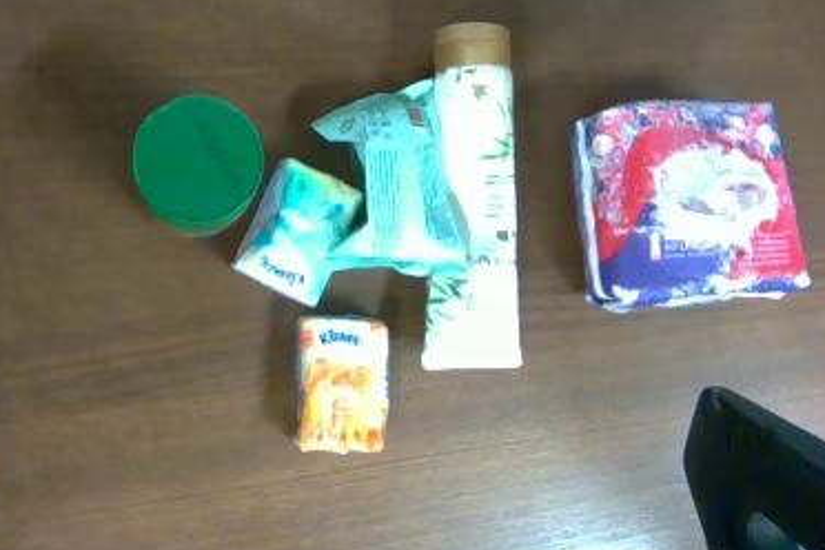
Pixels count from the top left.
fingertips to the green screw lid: 28 centimeters
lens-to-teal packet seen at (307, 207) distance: 42 centimeters
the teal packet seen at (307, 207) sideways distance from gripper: left: 2 centimeters
